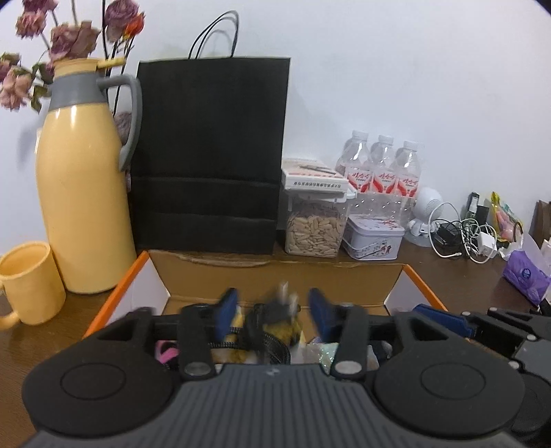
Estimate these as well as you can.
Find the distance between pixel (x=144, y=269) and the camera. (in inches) 10.3
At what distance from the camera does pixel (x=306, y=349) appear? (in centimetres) 19.7
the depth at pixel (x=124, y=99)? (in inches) 15.7
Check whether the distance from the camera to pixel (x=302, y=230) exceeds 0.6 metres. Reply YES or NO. NO
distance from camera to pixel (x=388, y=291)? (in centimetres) 32.0
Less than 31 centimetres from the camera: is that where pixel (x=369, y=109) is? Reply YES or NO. NO
